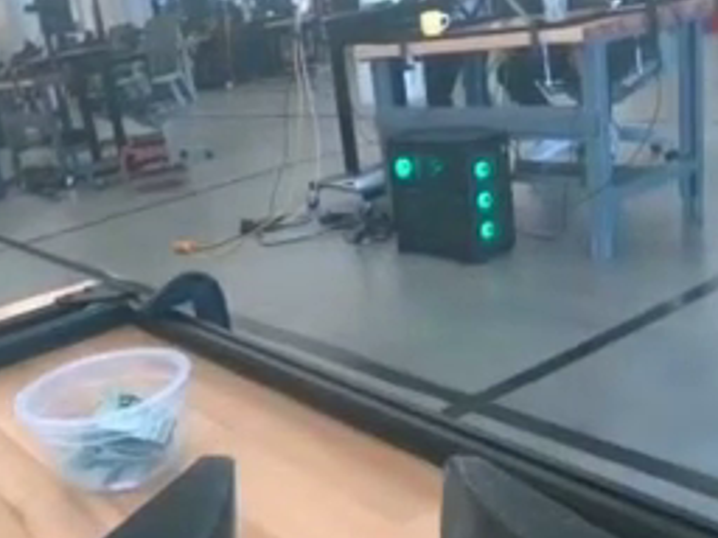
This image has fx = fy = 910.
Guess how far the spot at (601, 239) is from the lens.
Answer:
3.39 meters
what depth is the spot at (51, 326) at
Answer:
0.76 meters
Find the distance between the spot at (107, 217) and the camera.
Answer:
4.53 meters
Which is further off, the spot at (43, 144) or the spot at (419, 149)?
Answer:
the spot at (43, 144)
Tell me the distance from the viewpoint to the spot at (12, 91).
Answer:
4.73 meters
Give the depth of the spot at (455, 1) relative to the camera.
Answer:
3.60 meters
